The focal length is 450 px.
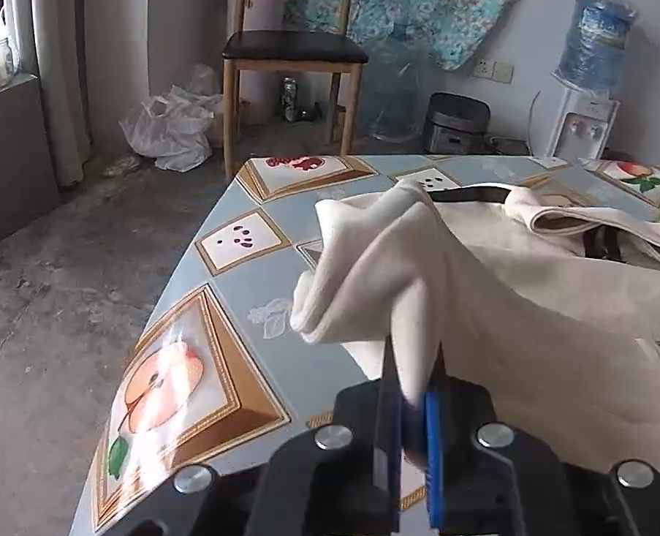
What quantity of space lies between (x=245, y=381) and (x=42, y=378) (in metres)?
0.732

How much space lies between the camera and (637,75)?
145.2 centimetres

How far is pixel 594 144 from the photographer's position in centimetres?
151.1

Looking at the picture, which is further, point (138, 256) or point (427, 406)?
point (138, 256)

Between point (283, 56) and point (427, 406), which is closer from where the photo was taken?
point (427, 406)

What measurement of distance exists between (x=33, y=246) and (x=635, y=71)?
227.0 cm

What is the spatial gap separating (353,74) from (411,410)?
1.169 meters

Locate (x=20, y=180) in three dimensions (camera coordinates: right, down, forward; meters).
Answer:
(-0.872, -0.216, 1.009)

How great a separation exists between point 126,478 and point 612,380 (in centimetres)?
25.5

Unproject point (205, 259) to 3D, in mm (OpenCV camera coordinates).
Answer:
(-98, -5, 342)

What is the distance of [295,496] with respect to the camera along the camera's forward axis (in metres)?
0.067

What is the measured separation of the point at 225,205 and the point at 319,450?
0.350 metres

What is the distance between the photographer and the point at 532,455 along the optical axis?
0.071m

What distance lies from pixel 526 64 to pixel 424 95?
47.0 cm

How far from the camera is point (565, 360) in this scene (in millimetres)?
182

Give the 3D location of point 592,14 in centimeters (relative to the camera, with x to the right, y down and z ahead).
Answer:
(93.1, -93.0, 123.8)

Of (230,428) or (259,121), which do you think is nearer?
(230,428)

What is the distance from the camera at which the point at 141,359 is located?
0.276 meters

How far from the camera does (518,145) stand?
1.720m

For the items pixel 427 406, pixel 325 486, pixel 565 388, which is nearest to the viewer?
pixel 325 486

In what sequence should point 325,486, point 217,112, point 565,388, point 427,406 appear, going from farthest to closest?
point 217,112 → point 565,388 → point 427,406 → point 325,486

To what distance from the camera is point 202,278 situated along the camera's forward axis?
32.2cm

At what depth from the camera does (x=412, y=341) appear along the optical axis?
0.107m
